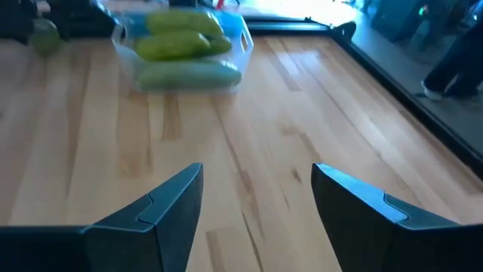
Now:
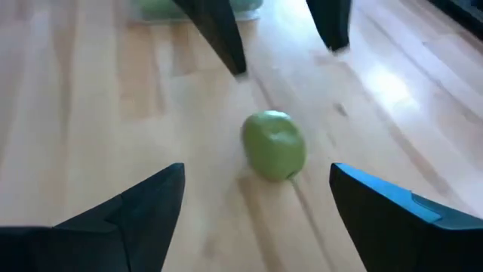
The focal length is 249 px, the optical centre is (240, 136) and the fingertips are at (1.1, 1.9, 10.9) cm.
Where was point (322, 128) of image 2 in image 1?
[279, 191]
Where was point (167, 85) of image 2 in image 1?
[157, 148]
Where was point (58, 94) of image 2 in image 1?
[65, 151]
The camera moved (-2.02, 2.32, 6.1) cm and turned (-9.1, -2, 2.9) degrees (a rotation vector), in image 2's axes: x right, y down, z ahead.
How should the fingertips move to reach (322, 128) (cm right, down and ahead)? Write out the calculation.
Same point in image 1: (279, 191)
Lens distortion: small
Corrected for the turn = (279, 191) rotated by (9.1, 2, -2.9) degrees = (289, 149)
Shift in x = 289 - 322 = -33 px
Pixels from centre = 289 - 240 = 49 px
Depth = (focal length * move right - pixels from centre * move ahead) / shift = (249 * (-2.02) - 49 * 6.1) / (-33) = (-502.98 - 298.9) / (-33) = -801.88 / (-33) = 24.3 cm
Right of the camera = (x - centre x) * depth / focal length = (322 - 240) * 24.3 / 249 = 8.0 cm
Down from the camera = (y - centre y) * depth / focal length = (128 - 136) * 24.3 / 249 = -0.8 cm
From the fingertips = (right, down, depth) - fingertips = (8.0, -0.8, 24.3) - (1.1, 1.9, 10.9) = (6.9, -2.7, 13.4) cm
Between the fingers? no
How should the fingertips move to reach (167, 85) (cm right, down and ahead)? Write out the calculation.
Same point in image 1: (157, 148)
Lens distortion: small
Corrected for the turn = (157, 148) rotated by (9.1, 2, -2.9) degrees = (166, 112)
Shift in y = 112 - 85 = 27 px
Pixels from centre = 112 - 136 = -24 px
Depth = (focal length * move down - pixels from centre * move ahead) / shift = (249 * 2.32 - (-24) * 6.1) / 27 = (577.68 - (-146.4)) / 27 = 724.08 / 27 = 26.8 cm
Right of the camera = (x - centre x) * depth / focal length = (167 - 240) * 26.8 / 249 = -7.9 cm
Down from the camera = (y - centre y) * depth / focal length = (85 - 136) * 26.8 / 249 = -5.5 cm
From the fingertips = (right, down, depth) - fingertips = (-7.9, -5.5, 26.8) - (1.1, 1.9, 10.9) = (-9.0, -7.4, 15.9) cm
Between the fingers? no
